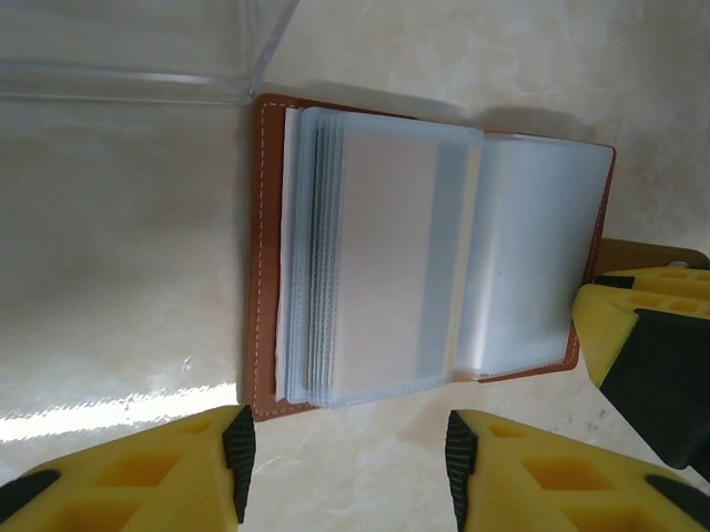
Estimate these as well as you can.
**Which is at less depth: point (401, 135) or point (87, 471)?
[A] point (401, 135) [B] point (87, 471)**
[B] point (87, 471)

**Next: point (393, 17) or point (46, 289), which is closer to the camera?
[A] point (46, 289) [B] point (393, 17)**
[A] point (46, 289)

**Tell me the distance between point (427, 351) and point (393, 17).
[A] 2.5 centimeters [B] 11.7 centimeters [C] 5.4 centimeters**
[B] 11.7 centimeters

**what depth is point (523, 502) at
[A] 0.7 centimeters [B] 2.8 centimeters [C] 5.8 centimeters [D] 1.4 centimeters**
[C] 5.8 centimeters

**Is point (427, 351) or is point (194, 345) the farther one from the camera?
[A] point (194, 345) [B] point (427, 351)**
[B] point (427, 351)

**What is the distance between point (87, 471) and point (523, 502), measured point to point?
[A] 6.2 centimeters [B] 12.3 centimeters [C] 3.2 centimeters**
[A] 6.2 centimeters

